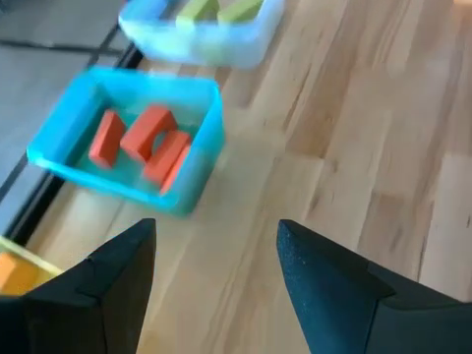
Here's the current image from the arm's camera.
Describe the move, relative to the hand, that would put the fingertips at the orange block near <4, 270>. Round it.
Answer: 20 cm left, 13 cm down, 16 cm forward.
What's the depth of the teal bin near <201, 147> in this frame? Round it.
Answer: Approx. 28 cm.
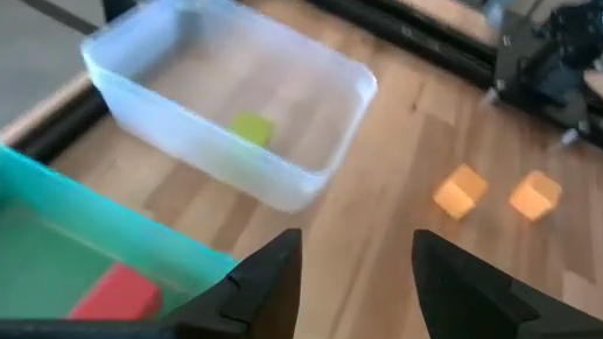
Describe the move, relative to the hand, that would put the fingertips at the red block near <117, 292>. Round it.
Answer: 12 cm left, 7 cm down, 7 cm forward.
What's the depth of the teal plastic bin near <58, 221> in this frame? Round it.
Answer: Approx. 24 cm.
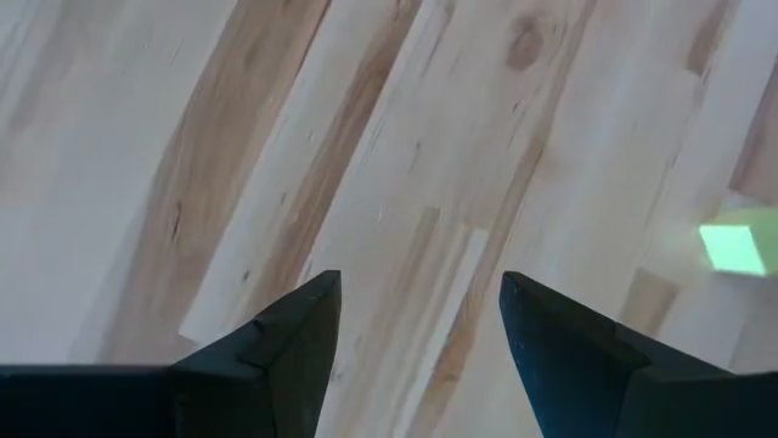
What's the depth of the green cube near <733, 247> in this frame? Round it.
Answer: Approx. 23 cm.
